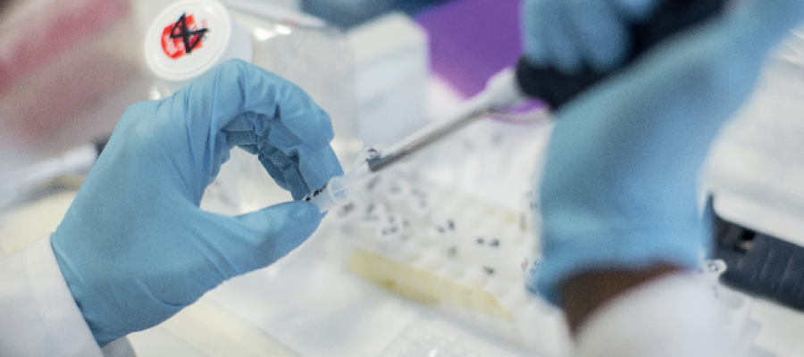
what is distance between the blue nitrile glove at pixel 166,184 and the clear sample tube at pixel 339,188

Roughly 82 millimeters.

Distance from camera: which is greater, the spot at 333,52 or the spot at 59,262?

The spot at 333,52.

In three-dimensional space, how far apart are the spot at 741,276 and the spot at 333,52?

Roughly 289 millimeters.

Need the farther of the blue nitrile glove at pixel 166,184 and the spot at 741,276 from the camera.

The spot at 741,276.

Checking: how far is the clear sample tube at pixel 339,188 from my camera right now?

Roughly 319 millimeters.

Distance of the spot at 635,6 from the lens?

Roughly 221 millimeters.

